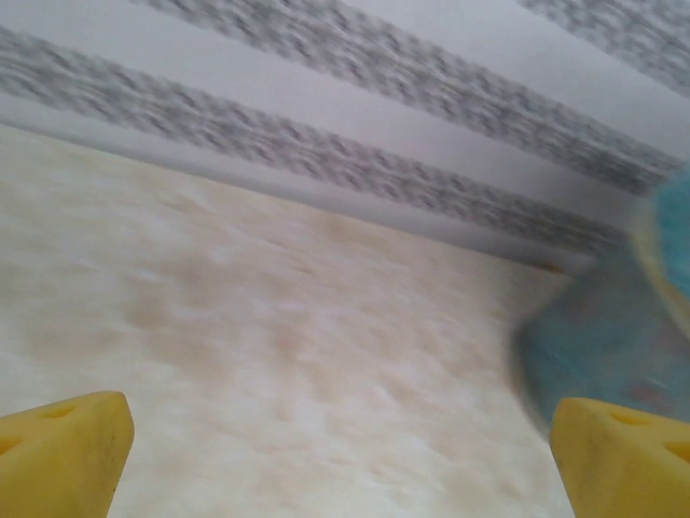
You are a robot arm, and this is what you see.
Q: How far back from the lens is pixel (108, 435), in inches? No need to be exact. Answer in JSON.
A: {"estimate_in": 3}
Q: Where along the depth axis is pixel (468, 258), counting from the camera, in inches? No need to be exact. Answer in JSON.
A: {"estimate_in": 25}
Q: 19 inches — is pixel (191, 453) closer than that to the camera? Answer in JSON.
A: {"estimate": true}
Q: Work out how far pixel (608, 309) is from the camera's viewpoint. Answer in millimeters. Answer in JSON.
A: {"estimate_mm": 411}
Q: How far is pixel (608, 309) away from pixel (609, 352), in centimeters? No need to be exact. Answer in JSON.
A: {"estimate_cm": 4}
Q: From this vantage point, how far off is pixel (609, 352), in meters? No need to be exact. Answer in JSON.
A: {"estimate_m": 0.41}
